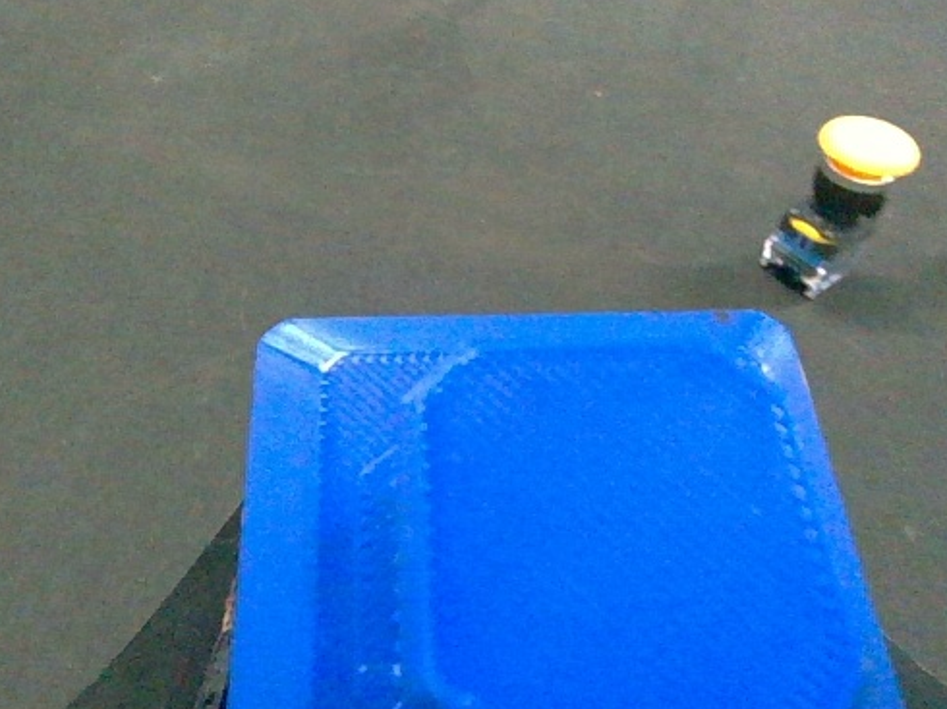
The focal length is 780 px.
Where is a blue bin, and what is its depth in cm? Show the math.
Pixel: (542, 539)
Edges: (242, 537), (849, 537)
Span in the image = 849 - 242 = 607 px
Real span ≈ 4.7 cm
Distance = focal length · real span / span in the image = 780 · 4.7 / 607 = 6.0 cm
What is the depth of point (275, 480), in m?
0.06
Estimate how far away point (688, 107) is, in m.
0.50
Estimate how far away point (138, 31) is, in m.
0.56
